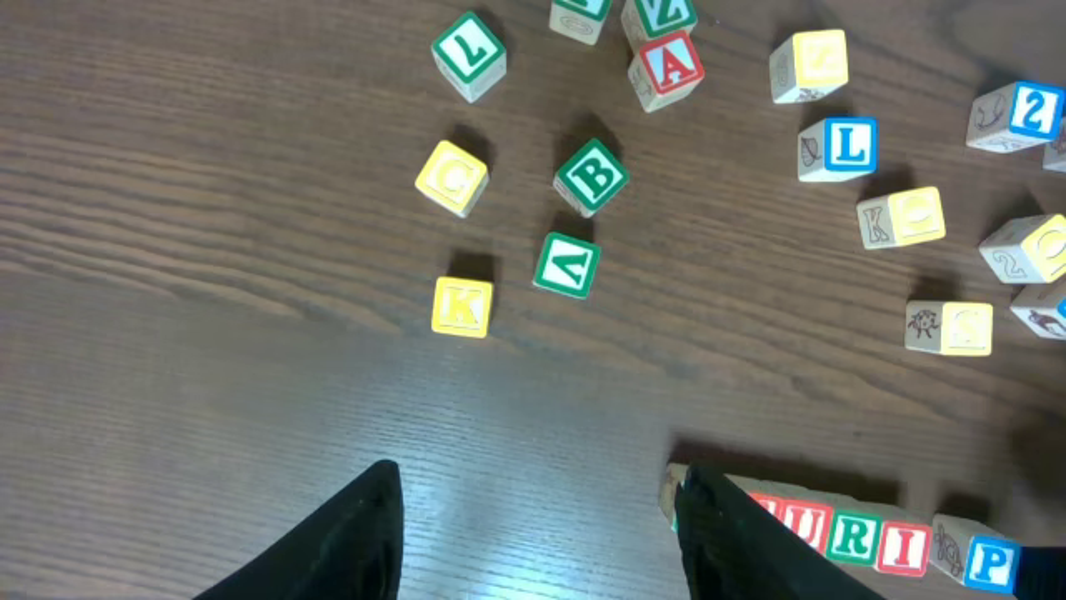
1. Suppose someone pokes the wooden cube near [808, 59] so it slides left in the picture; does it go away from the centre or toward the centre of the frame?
toward the centre
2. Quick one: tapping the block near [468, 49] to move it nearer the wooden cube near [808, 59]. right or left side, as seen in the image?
left
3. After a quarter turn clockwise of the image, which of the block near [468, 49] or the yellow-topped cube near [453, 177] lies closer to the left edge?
the yellow-topped cube
